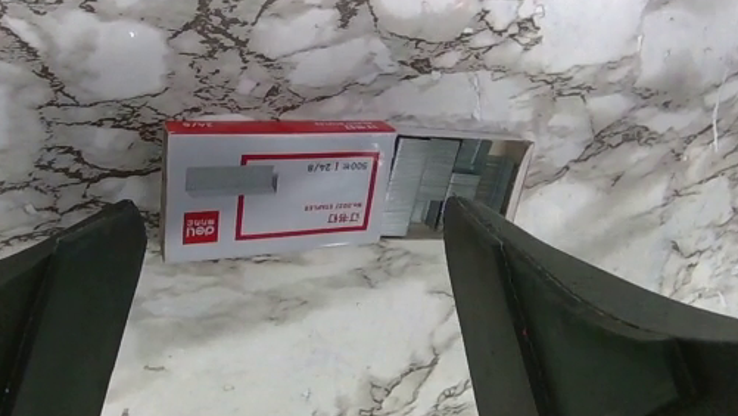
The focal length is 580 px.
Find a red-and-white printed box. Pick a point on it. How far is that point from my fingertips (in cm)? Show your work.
Where the fingertips would meet: pixel (292, 211), depth ≈ 14.9 cm
Red-and-white printed box: pixel (254, 189), depth ≈ 16.5 cm
Ahead = object depth − fingertip depth = 16.5 − 14.9 = 1.6 cm
Right of the fingertips ≈ -1.2 cm
Down from the fingertips ≈ -0.4 cm
Distance = √(ahead² + right² + down²) = √(1.6² + (-1.2)² + (-0.4)²) = 2.0 cm
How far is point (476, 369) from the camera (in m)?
0.12
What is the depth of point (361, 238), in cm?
18.5
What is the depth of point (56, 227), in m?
0.16
